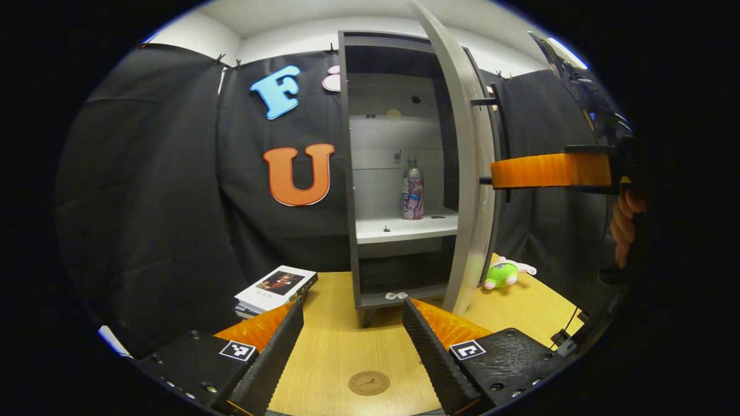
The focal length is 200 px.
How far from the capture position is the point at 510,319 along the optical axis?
1.337 feet

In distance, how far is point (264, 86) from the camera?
71.1 centimetres

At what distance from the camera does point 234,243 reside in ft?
2.57

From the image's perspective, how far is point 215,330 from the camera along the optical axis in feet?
1.87

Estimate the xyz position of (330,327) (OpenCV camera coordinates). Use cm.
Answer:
(-11.2, 40.4, 48.7)

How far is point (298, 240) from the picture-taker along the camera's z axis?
820 millimetres

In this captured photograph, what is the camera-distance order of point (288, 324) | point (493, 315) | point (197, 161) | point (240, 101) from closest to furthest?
point (288, 324) → point (493, 315) → point (197, 161) → point (240, 101)

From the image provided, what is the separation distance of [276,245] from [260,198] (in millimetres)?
244

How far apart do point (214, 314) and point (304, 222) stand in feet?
2.32

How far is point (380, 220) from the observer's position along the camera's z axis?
22.13 inches

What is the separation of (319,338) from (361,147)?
0.69 meters

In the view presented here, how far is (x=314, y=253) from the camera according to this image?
2.741ft

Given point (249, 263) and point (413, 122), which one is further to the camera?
point (249, 263)

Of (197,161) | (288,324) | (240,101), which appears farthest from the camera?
(240,101)

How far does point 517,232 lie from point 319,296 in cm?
126.4

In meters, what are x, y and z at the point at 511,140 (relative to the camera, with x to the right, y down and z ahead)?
(0.960, -0.527, 1.030)

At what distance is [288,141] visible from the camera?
2.540 ft

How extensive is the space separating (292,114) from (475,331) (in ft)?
3.19

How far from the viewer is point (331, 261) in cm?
84.8

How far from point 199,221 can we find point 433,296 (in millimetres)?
917

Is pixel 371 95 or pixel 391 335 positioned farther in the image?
pixel 371 95

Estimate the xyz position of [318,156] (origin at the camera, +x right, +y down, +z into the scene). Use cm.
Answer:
(-21.2, -24.5, 79.7)

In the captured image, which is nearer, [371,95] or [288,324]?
[288,324]
